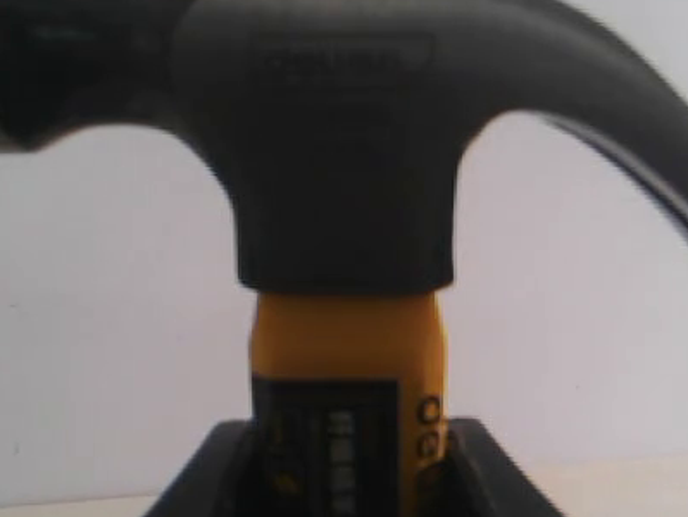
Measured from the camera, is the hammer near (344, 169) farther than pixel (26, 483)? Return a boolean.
False
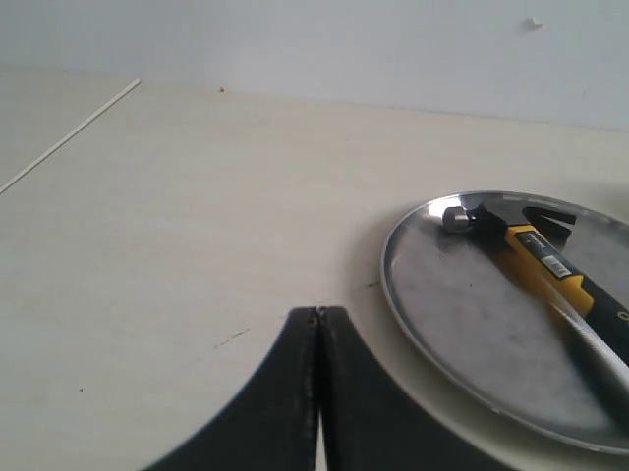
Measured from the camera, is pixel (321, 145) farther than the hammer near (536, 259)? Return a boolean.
True
